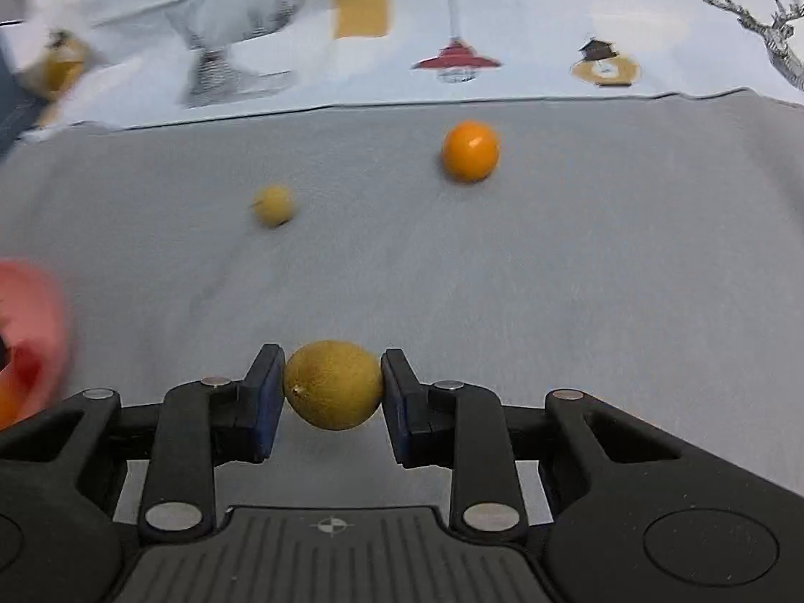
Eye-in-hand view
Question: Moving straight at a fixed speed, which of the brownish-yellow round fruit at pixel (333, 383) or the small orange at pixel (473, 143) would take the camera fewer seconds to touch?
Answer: the brownish-yellow round fruit

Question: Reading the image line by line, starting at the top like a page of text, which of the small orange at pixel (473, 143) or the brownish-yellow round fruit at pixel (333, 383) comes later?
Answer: the brownish-yellow round fruit

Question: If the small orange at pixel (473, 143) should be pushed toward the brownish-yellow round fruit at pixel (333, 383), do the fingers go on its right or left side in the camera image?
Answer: right

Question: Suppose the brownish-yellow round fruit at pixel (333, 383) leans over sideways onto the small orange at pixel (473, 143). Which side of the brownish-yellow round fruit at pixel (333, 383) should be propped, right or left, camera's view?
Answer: right

